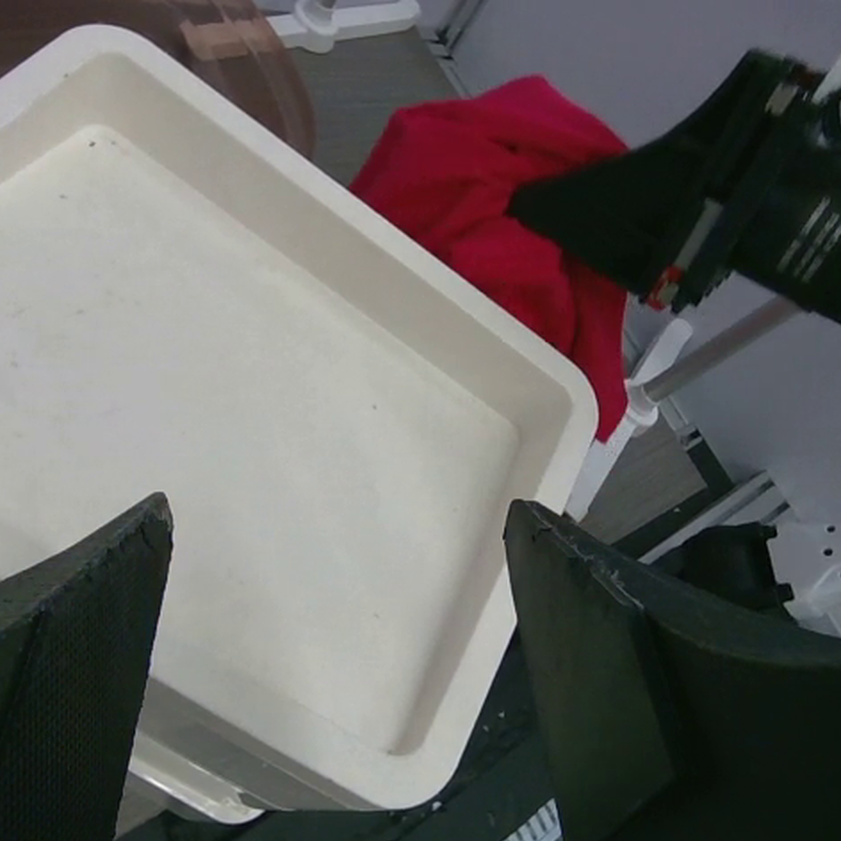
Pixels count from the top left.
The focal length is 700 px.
Query: I need to center on the cloth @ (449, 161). Shift left or right?
Result: right
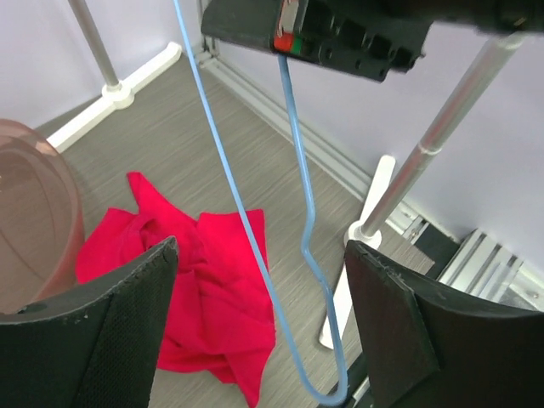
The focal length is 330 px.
Query: I need to center on the cloth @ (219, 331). Shift left or right?
Result: left
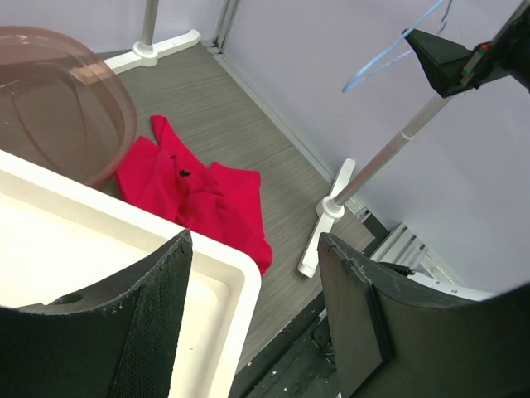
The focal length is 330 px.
Query: I need to center on the cloth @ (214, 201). Shift left or right?
Result: left
